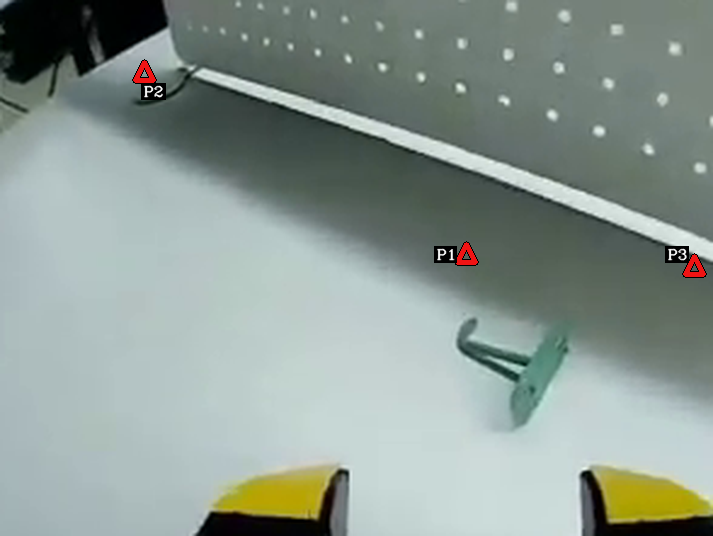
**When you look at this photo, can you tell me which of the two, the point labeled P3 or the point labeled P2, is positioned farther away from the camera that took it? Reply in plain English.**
The point labeled P2, by depth.

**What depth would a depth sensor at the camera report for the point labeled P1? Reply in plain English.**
It's roughly 9.5 in from the lens.

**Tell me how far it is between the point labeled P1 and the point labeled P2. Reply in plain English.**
Close to 15.4 in.

